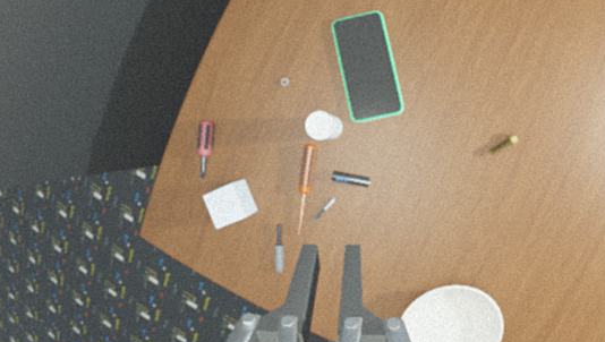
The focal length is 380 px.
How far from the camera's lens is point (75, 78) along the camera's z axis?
0.581 meters

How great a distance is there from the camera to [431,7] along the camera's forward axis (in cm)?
46.3

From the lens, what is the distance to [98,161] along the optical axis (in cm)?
74.4

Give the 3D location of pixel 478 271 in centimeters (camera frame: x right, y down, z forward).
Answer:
(24.5, 14.4, 47.8)

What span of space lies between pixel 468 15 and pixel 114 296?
72.10 inches

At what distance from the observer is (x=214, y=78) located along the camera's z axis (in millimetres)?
541

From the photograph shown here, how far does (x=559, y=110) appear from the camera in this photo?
0.433 meters

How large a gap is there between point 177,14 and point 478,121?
2.177 ft

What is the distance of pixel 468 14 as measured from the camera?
1.483ft

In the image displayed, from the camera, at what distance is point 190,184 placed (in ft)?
1.847

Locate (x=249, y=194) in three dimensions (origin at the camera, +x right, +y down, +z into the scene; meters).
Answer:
(-0.076, 0.033, 0.539)

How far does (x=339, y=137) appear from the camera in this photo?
1.662 feet

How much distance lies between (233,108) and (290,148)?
104 millimetres

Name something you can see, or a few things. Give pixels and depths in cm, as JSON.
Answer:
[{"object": "phone", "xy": [367, 67], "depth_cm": 48.2}, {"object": "battery", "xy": [350, 179], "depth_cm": 49.4}, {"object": "cylinder", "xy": [323, 126], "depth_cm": 42.4}, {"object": "plug", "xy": [279, 251], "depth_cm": 52.6}, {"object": "screwdriver", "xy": [306, 177], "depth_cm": 50.4}, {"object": "cube", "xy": [230, 203], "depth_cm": 49.8}]
